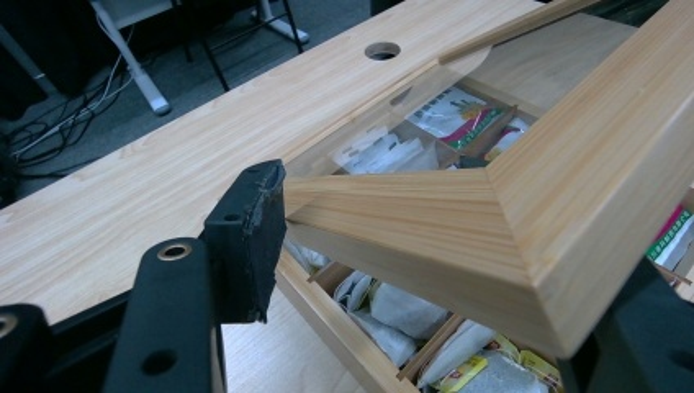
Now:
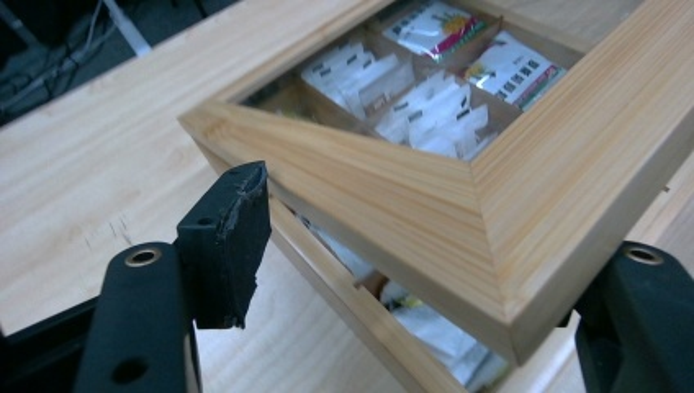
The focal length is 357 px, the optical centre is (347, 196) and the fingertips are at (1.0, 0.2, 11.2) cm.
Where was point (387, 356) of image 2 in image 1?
out of view
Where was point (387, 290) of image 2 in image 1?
[424, 376]
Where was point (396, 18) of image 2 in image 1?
[418, 103]
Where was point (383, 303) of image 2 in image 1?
[418, 387]
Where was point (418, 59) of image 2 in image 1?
[440, 145]
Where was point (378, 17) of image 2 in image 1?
[401, 101]
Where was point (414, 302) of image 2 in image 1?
[450, 387]
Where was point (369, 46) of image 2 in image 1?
[393, 129]
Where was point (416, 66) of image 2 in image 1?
[439, 151]
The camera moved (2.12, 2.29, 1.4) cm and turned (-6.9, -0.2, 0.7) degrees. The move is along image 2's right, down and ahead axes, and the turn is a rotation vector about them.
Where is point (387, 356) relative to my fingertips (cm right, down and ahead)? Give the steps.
Match in image 1: out of view, so can't triangulate
Depth by eye ≈ 17.4 cm
Right of the camera = (x - centre x) × depth / focal length = (387 - 347) × 17.4 / 357 = 1.9 cm
Down from the camera = (y - centre y) × depth / focal length = (356 - 196) × 17.4 / 357 = 7.8 cm
From the fingertips = (right, down, depth) - fingertips = (1.9, 7.8, 17.4) - (1.0, 0.2, 11.2) = (0.9, 7.6, 6.2) cm
Is that point where the fingertips would close? no
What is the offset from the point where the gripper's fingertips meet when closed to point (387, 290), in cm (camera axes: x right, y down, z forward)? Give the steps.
Match in image 1: (424, 376)
Lens distortion: small
Without the rotation = (424, 376) rotated by (6.9, 0.2, -0.7) degrees = (423, 324)
Parallax in x = 423 - 387 = 36 px
Pixels from centre = 423 - 347 = 76 px
Depth = (focal length × move right - pixels from centre × move ahead) / parallax = (357 × 2.12 - 76 × 1.4) / 36 = (756.84 - 106.4) / 36 = 650.44 / 36 = 18.1 cm
Right of the camera = (x - centre x) × depth / focal length = (387 - 347) × 18.1 / 357 = 2.0 cm
Down from the camera = (y - centre y) × depth / focal length = (290 - 196) × 18.1 / 357 = 4.8 cm
From the fingertips = (right, down, depth) - fingertips = (2.0, 4.8, 18.1) - (1.0, 0.2, 11.2) = (1.0, 4.6, 6.9) cm
Is that point where the fingertips would close? no
